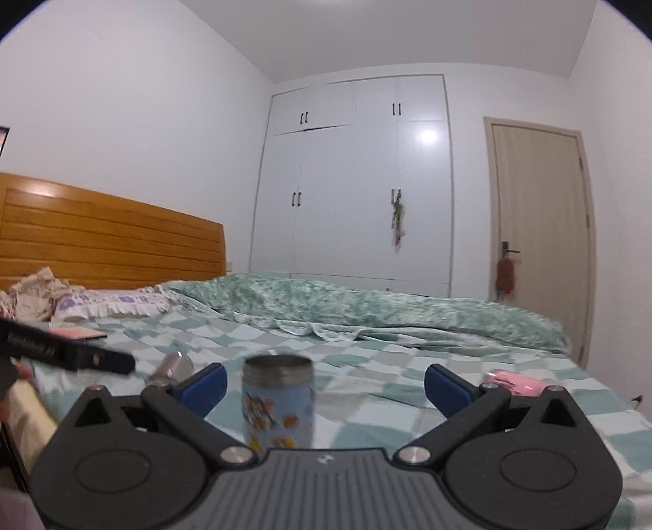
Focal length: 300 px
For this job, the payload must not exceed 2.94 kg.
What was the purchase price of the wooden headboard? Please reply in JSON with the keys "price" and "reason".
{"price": null, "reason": "The price cannot be determined from the photo."}
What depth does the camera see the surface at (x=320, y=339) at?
roughly 3.3 ft
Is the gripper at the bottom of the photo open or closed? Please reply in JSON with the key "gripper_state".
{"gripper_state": "open"}
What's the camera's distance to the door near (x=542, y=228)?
roughly 6.0 ft
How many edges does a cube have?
Twelve edges
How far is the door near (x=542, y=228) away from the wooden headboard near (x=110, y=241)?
roughly 9.2 ft
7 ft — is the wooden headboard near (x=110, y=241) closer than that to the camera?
yep
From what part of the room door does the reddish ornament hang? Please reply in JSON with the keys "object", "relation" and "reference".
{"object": "reddish ornament", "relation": "hanging from", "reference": "door handle"}
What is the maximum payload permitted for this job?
2.94 kg
